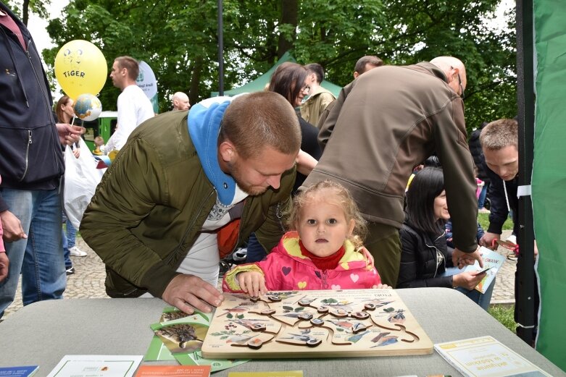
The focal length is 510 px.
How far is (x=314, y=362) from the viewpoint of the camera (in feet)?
3.67

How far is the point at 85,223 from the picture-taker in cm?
166

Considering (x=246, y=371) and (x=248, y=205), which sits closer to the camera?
(x=246, y=371)

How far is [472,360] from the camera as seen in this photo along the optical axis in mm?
1117

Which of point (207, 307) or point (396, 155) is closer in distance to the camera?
point (207, 307)

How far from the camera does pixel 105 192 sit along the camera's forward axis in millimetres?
1669

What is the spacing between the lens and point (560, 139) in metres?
1.52

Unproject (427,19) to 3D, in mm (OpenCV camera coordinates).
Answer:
(4346, -5085, 15289)

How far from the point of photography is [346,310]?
52.7 inches

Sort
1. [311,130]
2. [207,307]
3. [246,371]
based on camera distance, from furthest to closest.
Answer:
[311,130] → [207,307] → [246,371]

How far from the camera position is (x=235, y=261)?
4.97 meters

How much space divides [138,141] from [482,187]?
6.63m

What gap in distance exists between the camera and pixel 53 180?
249 centimetres

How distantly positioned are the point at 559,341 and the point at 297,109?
2.49 meters

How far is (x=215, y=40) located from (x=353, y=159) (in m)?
12.5

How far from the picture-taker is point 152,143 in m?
1.63

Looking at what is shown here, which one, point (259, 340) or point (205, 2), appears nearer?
point (259, 340)

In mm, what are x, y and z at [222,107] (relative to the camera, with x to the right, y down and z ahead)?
(-202, -270, 1695)

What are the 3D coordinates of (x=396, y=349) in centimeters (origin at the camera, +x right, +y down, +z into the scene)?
(25, 36, 114)

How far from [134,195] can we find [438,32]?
13474mm

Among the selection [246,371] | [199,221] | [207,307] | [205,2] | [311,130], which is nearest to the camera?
[246,371]

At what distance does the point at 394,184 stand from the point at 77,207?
105 inches

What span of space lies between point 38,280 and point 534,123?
7.50ft
